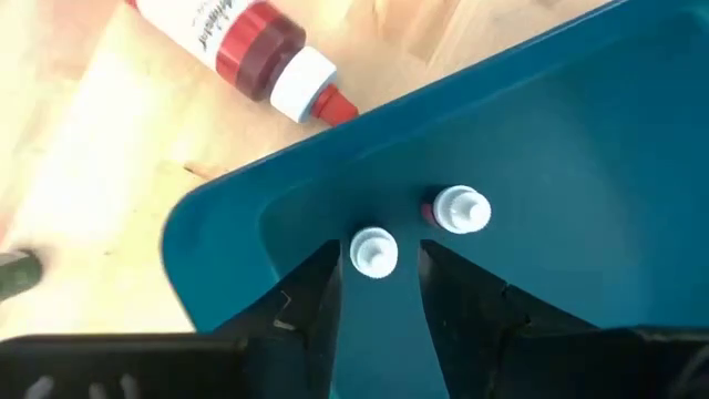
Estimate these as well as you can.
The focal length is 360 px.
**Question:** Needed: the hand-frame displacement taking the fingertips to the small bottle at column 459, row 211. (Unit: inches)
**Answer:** 1.0 inches to the right, then 0.3 inches up, then 0.8 inches forward

